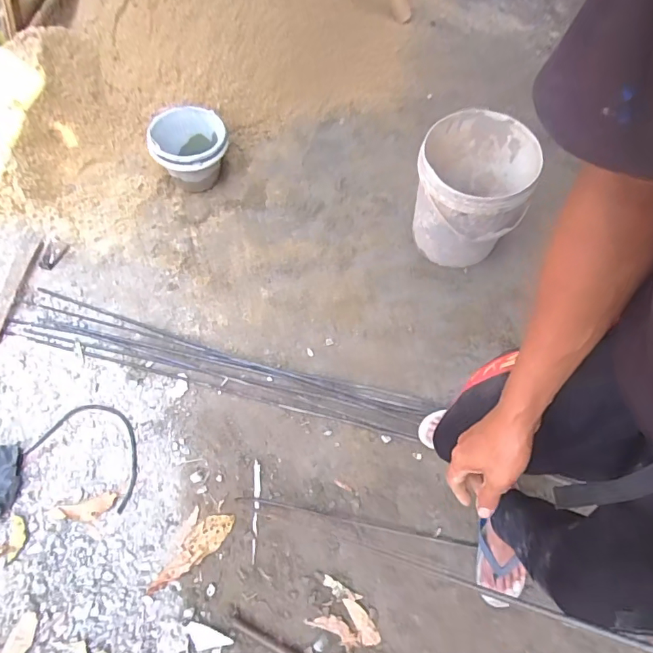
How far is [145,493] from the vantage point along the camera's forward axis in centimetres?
120.7

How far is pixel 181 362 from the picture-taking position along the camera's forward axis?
4.506ft

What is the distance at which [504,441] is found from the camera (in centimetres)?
47.4

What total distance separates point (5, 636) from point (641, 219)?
1.45 metres

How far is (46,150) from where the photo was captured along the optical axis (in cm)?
177.1

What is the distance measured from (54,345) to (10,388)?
167 mm

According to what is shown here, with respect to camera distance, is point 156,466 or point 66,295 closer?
point 156,466

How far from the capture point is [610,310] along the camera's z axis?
0.40m

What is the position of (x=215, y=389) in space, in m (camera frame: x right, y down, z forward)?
(-0.324, 0.184, 1.340)

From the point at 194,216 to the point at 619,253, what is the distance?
152.1cm

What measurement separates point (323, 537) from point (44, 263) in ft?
4.24

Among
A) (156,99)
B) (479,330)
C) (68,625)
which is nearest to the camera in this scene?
(68,625)

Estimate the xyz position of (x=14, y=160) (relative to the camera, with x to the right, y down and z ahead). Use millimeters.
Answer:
(-1159, -616, 1701)

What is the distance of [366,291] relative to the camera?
1.51 metres

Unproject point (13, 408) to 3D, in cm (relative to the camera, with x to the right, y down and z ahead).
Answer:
(-90.3, 23.6, 132.1)

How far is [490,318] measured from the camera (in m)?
1.44

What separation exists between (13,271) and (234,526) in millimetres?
1153

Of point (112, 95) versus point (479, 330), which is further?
point (112, 95)

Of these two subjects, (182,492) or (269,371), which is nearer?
(182,492)

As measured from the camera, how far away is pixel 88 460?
1.25 meters

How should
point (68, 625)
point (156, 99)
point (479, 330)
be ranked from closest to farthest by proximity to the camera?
point (68, 625)
point (479, 330)
point (156, 99)

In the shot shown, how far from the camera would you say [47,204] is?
168.8 centimetres

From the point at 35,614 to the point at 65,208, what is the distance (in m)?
1.30
